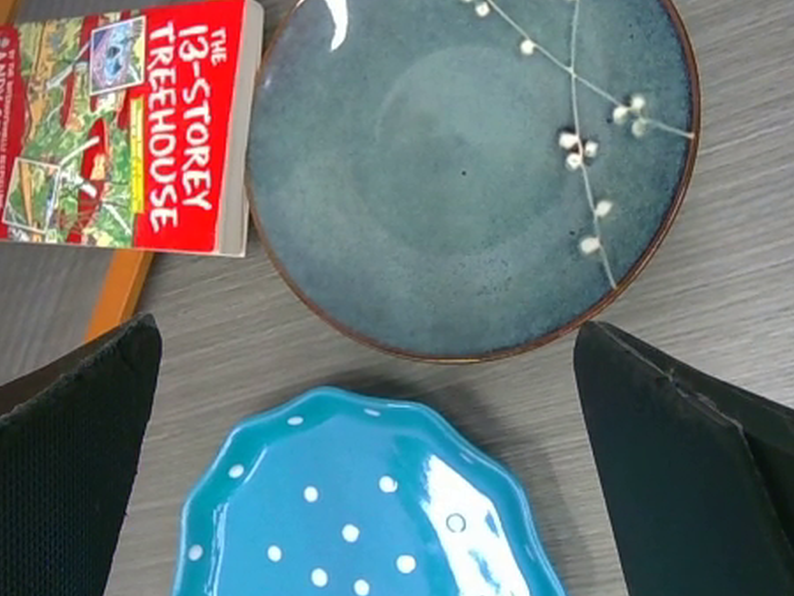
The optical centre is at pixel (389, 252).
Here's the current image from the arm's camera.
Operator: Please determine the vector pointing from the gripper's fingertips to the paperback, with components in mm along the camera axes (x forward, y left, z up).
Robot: (216, 142, 85)
